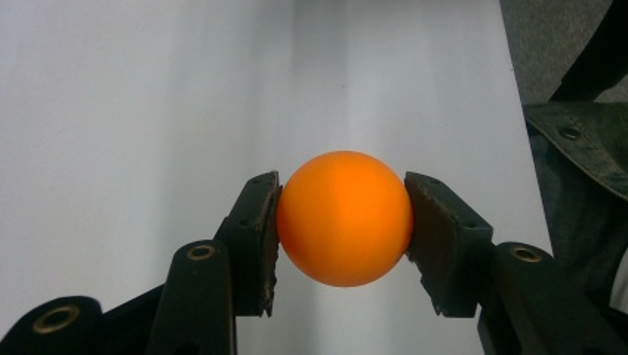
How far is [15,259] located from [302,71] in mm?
243

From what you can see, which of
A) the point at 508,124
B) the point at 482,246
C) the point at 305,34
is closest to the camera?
the point at 482,246

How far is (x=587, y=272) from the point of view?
0.289 m

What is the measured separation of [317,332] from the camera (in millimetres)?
194

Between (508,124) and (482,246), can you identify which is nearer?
(482,246)

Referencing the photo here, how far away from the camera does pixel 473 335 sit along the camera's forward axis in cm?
18.6

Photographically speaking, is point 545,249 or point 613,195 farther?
point 613,195

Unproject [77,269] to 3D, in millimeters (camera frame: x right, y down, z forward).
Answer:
(-159, 63, 216)

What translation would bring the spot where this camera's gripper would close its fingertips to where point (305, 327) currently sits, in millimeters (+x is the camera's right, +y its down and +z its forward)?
(-15, 85, 82)

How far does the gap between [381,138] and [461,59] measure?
86 millimetres

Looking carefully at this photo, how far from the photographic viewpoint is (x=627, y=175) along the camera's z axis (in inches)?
11.29

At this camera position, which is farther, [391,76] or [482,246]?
[391,76]

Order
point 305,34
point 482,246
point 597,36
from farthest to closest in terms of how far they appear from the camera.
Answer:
1. point 597,36
2. point 305,34
3. point 482,246

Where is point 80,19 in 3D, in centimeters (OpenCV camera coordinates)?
(-19.9, -13.5, 27.3)

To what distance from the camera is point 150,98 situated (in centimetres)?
24.7

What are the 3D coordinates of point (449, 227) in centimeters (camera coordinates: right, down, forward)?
(3.1, 1.1, 7.3)

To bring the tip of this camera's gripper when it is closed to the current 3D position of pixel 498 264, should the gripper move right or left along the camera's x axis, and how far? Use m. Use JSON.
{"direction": "right", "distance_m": 0.028}

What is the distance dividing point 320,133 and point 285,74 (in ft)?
0.184

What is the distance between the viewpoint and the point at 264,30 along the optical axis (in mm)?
255

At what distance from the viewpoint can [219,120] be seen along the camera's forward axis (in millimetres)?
237

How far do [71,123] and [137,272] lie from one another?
131mm

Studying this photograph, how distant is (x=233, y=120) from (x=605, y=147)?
1.151 feet

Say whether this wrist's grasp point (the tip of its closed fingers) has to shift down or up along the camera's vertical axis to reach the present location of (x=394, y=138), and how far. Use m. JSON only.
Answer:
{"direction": "up", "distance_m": 0.033}

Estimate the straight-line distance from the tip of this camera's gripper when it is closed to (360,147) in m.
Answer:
0.116

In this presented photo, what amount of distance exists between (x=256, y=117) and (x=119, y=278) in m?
0.144

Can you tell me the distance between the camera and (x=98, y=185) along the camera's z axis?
0.231 meters

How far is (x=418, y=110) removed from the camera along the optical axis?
227 millimetres
